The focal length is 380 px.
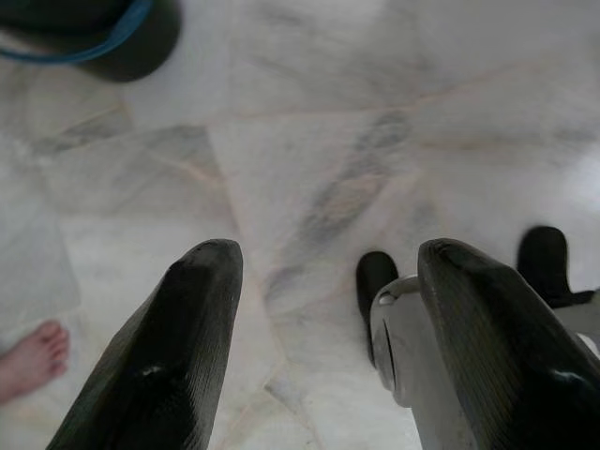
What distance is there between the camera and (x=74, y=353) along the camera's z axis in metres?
0.701

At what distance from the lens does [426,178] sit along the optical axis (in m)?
0.621

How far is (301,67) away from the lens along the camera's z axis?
64.4cm

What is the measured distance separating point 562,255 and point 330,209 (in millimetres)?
376

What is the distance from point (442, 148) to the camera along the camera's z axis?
2.027 ft

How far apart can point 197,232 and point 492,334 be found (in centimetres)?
64.0

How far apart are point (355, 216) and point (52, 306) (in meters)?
0.588

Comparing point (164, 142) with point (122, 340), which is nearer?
point (122, 340)

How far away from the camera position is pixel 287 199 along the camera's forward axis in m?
0.647

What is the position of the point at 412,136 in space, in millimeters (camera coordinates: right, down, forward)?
(181, -146, 623)

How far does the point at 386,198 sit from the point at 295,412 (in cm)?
40.2

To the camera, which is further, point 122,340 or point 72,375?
point 72,375

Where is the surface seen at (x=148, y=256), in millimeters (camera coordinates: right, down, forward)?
(-277, 57, 679)

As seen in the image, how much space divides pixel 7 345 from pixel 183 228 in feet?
1.403

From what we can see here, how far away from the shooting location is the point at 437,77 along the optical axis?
2.030ft

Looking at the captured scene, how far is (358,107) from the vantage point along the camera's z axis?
2.073 feet

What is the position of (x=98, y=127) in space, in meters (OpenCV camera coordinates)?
(-0.382, -0.182, 0.704)

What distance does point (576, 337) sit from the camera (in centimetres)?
6.0

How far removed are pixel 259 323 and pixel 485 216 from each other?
41.8 centimetres

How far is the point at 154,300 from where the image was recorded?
6.6 centimetres
